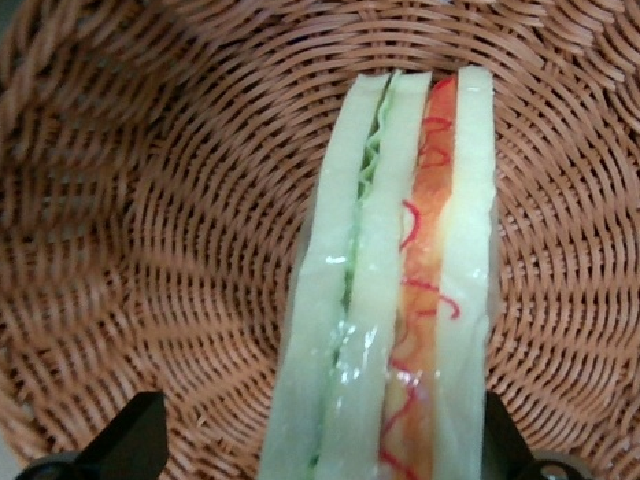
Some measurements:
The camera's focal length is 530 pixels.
front-most of the point at (259,270), the point at (411,191):
the point at (411,191)
d(the point at (259,270), the point at (184,424)):
3.2 in
greater camera distance (the point at (262,62), the point at (184,424)):
the point at (184,424)
the point at (97,172) depth (from camera):
8.5 in
the point at (522,327) range from camera:
8.5 in
